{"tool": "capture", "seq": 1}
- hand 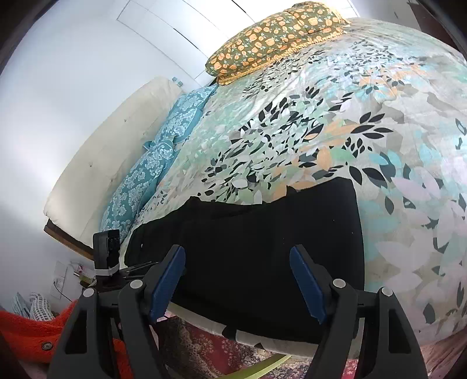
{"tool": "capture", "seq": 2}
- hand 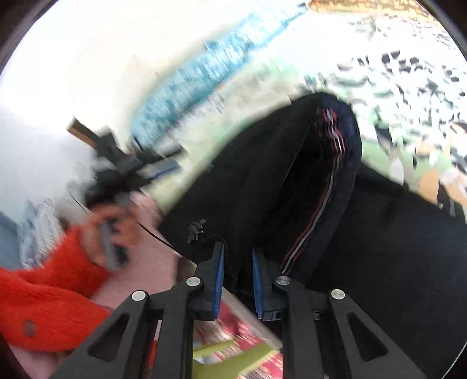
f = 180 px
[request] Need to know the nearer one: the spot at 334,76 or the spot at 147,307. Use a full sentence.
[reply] Between the spot at 334,76 and the spot at 147,307, the one that comes first in depth is the spot at 147,307.
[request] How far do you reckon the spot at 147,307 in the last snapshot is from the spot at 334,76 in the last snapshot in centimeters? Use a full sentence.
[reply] As the crow flies, the spot at 147,307 in the last snapshot to the spot at 334,76 in the last snapshot is 43.0 cm.
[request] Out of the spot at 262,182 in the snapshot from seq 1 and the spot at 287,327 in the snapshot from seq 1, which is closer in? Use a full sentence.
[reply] Out of the spot at 262,182 in the snapshot from seq 1 and the spot at 287,327 in the snapshot from seq 1, closest to the camera is the spot at 287,327 in the snapshot from seq 1.
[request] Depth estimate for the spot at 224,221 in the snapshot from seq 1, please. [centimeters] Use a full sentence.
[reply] Along the camera's viewing axis, the spot at 224,221 in the snapshot from seq 1 is 30.0 cm out.
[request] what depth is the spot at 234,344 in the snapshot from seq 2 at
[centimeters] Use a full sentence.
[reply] The distance from the camera to the spot at 234,344 in the snapshot from seq 2 is 54.4 cm.
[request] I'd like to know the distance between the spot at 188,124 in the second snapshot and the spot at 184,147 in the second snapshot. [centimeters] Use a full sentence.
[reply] Measured in 3D, the distance from the spot at 188,124 in the second snapshot to the spot at 184,147 in the second snapshot is 13.7 cm.
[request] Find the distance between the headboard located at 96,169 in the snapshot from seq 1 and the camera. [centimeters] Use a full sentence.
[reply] The image puts the headboard located at 96,169 in the snapshot from seq 1 at a depth of 85.0 cm.
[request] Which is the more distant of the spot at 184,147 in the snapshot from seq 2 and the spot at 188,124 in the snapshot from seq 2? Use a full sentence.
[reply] Of the two, the spot at 184,147 in the snapshot from seq 2 and the spot at 188,124 in the snapshot from seq 2, the farther is the spot at 188,124 in the snapshot from seq 2.
